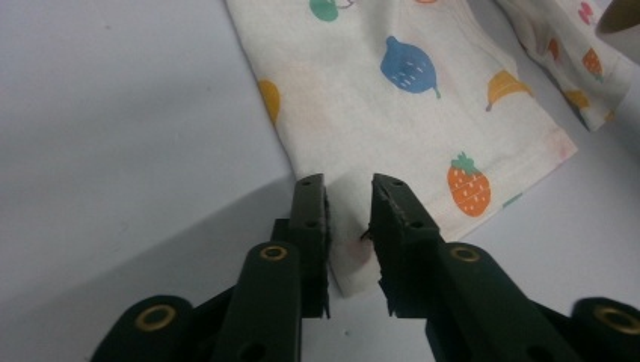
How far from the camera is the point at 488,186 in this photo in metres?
0.149

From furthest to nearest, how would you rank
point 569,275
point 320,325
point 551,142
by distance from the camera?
point 551,142 → point 569,275 → point 320,325

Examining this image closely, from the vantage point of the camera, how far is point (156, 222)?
3.65 inches

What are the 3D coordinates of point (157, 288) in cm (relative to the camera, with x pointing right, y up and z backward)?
(-4.4, -2.9, -8.8)

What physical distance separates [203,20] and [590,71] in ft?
0.869

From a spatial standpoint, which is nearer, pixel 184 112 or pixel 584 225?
pixel 184 112

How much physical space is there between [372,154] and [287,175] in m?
0.036

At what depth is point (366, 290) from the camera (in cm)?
11.0

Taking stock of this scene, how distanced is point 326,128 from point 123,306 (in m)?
0.085

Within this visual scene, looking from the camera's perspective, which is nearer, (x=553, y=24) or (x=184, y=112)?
(x=184, y=112)

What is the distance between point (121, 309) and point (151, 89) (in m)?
0.067

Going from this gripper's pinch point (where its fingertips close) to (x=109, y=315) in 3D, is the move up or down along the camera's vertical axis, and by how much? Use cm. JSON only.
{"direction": "down", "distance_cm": 2.6}

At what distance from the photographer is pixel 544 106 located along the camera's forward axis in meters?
0.195

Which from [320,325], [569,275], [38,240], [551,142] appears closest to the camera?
[38,240]

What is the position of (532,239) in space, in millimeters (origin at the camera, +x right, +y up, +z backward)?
(100, -27, -153)

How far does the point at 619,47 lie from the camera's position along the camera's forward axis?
17.4 cm

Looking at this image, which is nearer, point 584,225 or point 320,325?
point 320,325

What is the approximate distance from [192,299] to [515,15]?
0.247 m

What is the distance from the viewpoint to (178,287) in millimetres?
90

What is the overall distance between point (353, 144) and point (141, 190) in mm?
74

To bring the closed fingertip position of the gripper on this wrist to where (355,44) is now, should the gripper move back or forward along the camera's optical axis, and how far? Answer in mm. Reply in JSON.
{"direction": "forward", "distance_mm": 31}

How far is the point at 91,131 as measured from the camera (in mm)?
94

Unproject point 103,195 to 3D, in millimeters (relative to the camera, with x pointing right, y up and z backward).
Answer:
(-60, -4, -90)

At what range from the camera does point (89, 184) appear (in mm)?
89

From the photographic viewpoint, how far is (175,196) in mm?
97

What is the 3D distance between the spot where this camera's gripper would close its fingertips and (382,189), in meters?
0.026

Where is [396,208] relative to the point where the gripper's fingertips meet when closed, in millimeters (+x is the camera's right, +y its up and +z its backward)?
(9, 1, 35)
